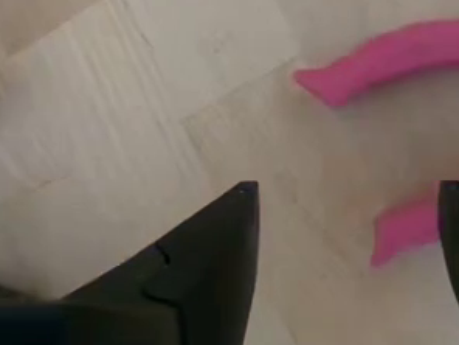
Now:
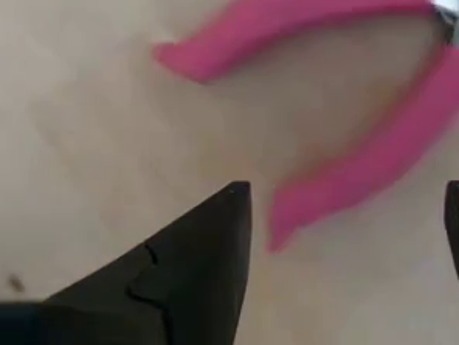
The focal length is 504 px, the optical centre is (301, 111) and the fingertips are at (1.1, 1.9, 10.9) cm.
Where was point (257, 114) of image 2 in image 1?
[382, 143]
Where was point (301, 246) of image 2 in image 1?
[404, 266]
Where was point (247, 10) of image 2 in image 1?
[382, 47]
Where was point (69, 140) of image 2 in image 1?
[215, 151]
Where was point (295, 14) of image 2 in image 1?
[425, 57]
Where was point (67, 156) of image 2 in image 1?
[211, 165]
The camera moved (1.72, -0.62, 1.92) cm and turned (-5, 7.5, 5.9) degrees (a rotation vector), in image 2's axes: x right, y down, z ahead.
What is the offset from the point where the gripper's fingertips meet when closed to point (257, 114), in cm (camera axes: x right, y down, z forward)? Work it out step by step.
Match in image 1: (382, 143)
Lens distortion: small
Without the rotation = (382, 143) rotated by (5, -7.5, -5.9) degrees = (316, 94)
Disparity in x = 316 - 257 = 59 px
Pixels from centre = 316 - 301 = 15 px
Depth = (focal length · move right - pixels from centre · move ahead) / disparity = (504 · 1.72 - 15 · 1.92) / 59 = (866.88 - 28.8) / 59 = 838.08 / 59 = 14.2 cm
Right of the camera = (x - centre x) · depth / focal length = (257 - 301) · 14.2 / 504 = -1.2 cm
Down from the camera = (y - centre y) · depth / focal length = (114 - 111) · 14.2 / 504 = 0.1 cm
Offset = (right, down, depth) - fingertips = (-1.2, 0.1, 14.2) - (1.1, 1.9, 10.9) = (-2.3, -1.8, 3.3) cm
Would the fingertips close on that exact spot? no
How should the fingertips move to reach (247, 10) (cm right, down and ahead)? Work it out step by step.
Match in image 1: (382, 47)
Lens distortion: small
Without the rotation = (382, 47) rotated by (5, -7.5, -5.9) degrees = (307, -2)
Disparity in x = 307 - 247 = 60 px
Pixels from centre = 307 - 301 = 6 px
Depth = (focal length · move right - pixels from centre · move ahead) / disparity = (504 · 1.72 - 6 · 1.92) / 60 = (866.88 - 11.52) / 60 = 855.36 / 60 = 14.3 cm
Right of the camera = (x - centre x) · depth / focal length = (247 - 301) · 14.3 / 504 = -1.5 cm
Down from the camera = (y - centre y) · depth / focal length = (10 - 111) · 14.3 / 504 = -2.9 cm
Offset = (right, down, depth) - fingertips = (-1.5, -2.9, 14.3) - (1.1, 1.9, 10.9) = (-2.6, -4.8, 3.4) cm
Would the fingertips close on that exact spot? no
